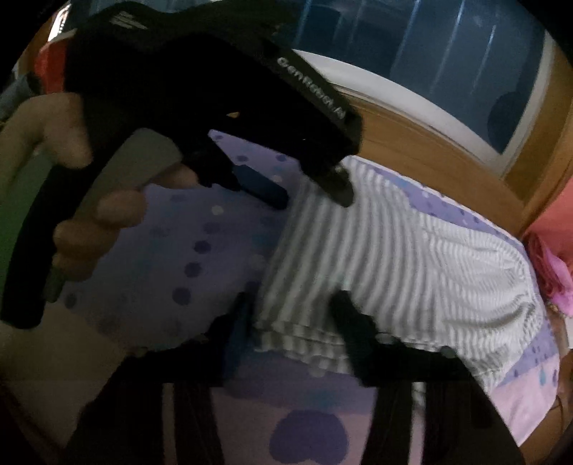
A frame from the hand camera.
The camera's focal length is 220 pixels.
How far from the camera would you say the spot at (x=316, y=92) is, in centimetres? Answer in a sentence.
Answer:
The camera is separated from the spot at (x=316, y=92) by 6.3 centimetres.
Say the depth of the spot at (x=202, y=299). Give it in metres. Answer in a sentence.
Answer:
The depth of the spot at (x=202, y=299) is 0.117 metres.
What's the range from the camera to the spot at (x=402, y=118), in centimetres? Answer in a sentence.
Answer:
The distance between the lens and the spot at (x=402, y=118) is 24.3 centimetres.
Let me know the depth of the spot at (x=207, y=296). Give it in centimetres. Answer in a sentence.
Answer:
The distance between the lens and the spot at (x=207, y=296) is 11.9 centimetres.
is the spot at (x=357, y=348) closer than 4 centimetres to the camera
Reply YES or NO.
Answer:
NO
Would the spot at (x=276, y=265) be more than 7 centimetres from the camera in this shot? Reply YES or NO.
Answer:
YES
